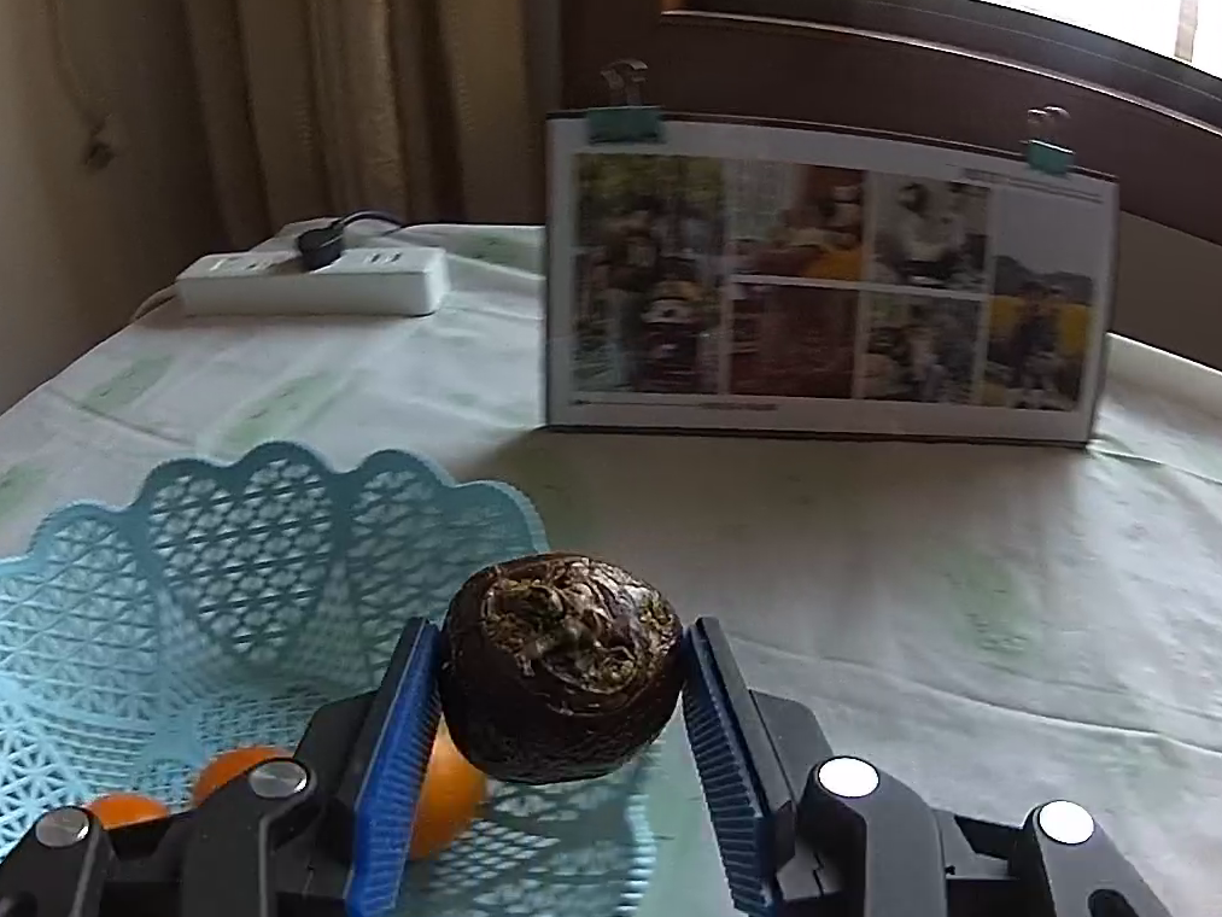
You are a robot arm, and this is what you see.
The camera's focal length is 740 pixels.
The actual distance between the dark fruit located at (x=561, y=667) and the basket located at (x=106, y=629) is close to 18.8 cm.
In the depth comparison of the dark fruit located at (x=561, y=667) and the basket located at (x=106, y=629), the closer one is the dark fruit.
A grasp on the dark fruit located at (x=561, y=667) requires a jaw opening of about 3.7 cm.
